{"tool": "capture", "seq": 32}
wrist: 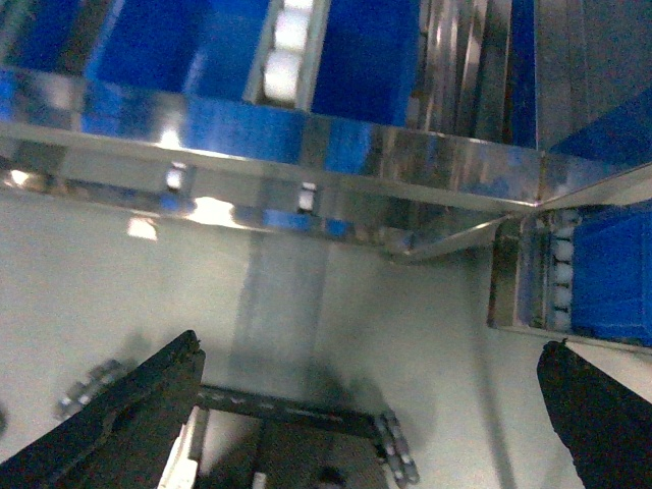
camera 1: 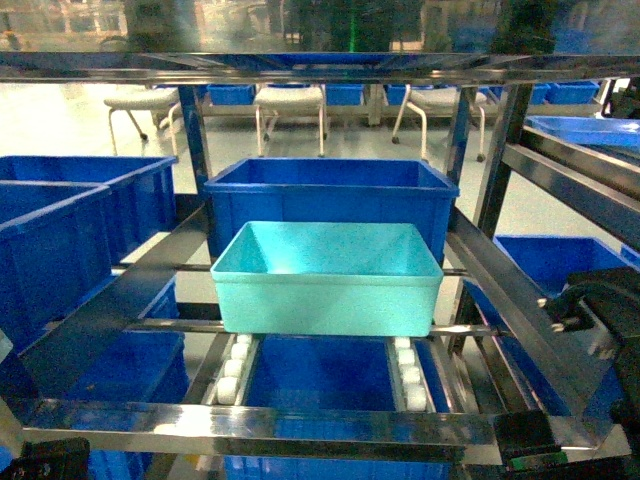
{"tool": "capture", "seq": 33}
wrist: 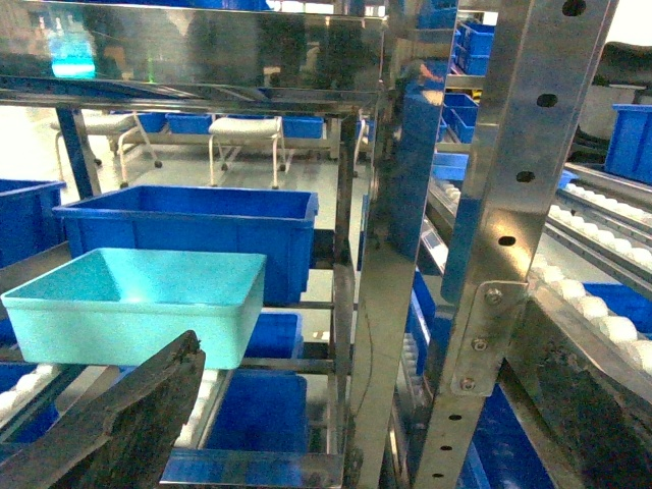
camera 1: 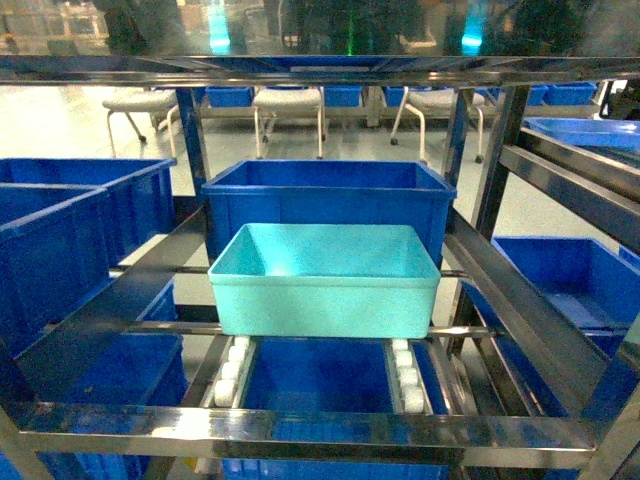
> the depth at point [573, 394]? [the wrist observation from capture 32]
3.3 inches
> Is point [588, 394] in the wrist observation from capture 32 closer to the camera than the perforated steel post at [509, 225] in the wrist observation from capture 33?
yep
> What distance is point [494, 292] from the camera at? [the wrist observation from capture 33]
12.6 inches
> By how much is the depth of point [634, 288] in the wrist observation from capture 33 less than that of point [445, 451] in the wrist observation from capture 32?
11.6 inches
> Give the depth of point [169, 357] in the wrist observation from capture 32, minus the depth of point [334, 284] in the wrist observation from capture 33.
-32.9 inches
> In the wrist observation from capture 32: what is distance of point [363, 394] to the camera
32.2 inches
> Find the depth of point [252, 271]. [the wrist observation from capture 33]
30.5 inches
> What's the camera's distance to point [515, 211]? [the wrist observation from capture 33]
11.3 inches
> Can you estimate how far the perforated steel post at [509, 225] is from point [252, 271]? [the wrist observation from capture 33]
22.0 inches
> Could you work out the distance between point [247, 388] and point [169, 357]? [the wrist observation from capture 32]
30.0 inches
